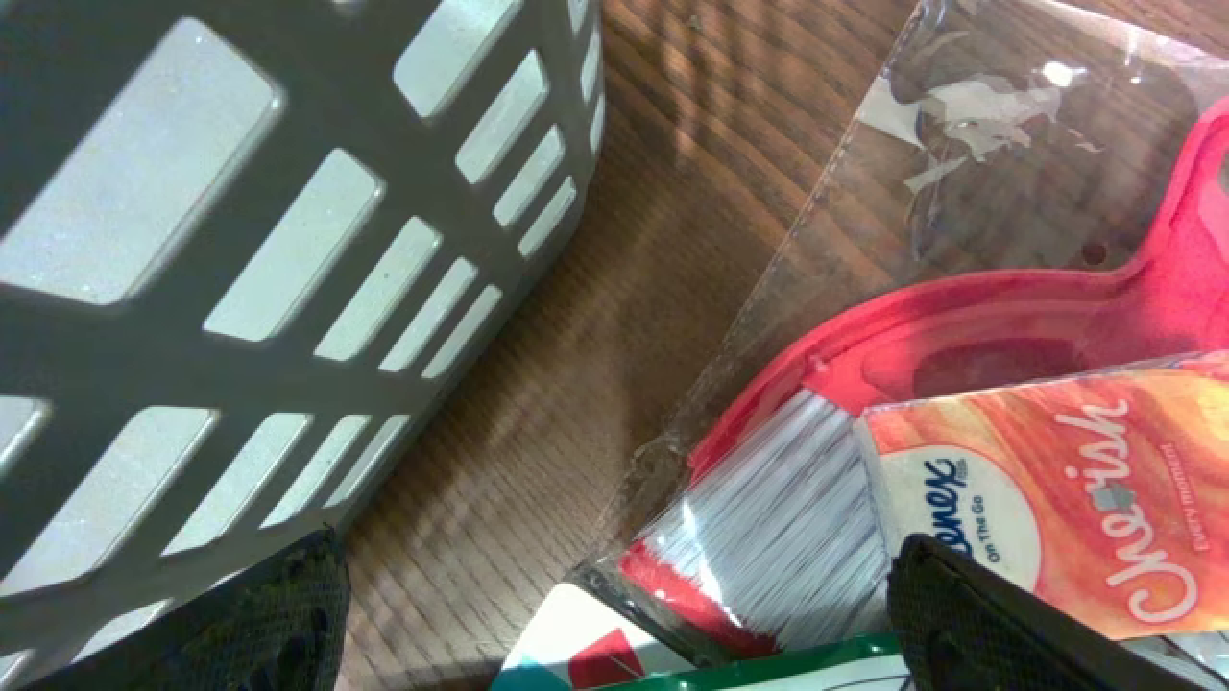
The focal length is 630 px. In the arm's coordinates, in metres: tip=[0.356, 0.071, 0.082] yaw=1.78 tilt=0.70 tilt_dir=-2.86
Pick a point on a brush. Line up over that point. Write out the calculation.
Brush: at (761, 557)
Spot straight below the gripper: (632, 538)
Offset right in the image ≈ 0.035 m
Offset up in the image ≈ -0.003 m
Image right, in the arm's axes = (cos(yaw), sin(yaw)) = (cos(1.78), sin(1.78)) = (-0.208, 0.978)
Image up, in the arm's axes = (-sin(yaw), cos(yaw)) = (-0.978, -0.208)
Move = offset right × image right + offset up × image up = 0.035 × (-0.208, 0.978) + (-0.003) × (-0.978, -0.208) = (-0.004, 0.035) m
Target = tip + move = (0.356, 0.071) + (-0.004, 0.035) = (0.352, 0.106) m
Length of the move = √((-0.004)² + 0.035²) = 0.035 m
Lined up already (within 0.02 m)? 0.035 ≥ 0.02, so no
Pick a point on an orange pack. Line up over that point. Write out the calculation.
Orange pack: at (1060, 476)
Spot straight below the gripper: (632, 538)
Offset right in the image ≈ 0.090 m
Offset up in the image ≈ 0.017 m
Image right, in the arm's axes = (cos(yaw), sin(yaw)) = (cos(1.78), sin(1.78)) = (-0.208, 0.978)
Image up, in the arm's axes = (-sin(yaw), cos(yaw)) = (-0.978, -0.208)
Move = offset right × image right + offset up × image up = 0.090 × (-0.208, 0.978) + 0.017 × (-0.978, -0.208) = (-0.035, 0.084) m
Target = tip + move = (0.356, 0.071) + (-0.035, 0.084) = (0.321, 0.155) m
Length of the move = √((-0.035)² + 0.084²) = 0.091 m
Lined up already (within 0.02 m)? 0.091 ≥ 0.02, so no
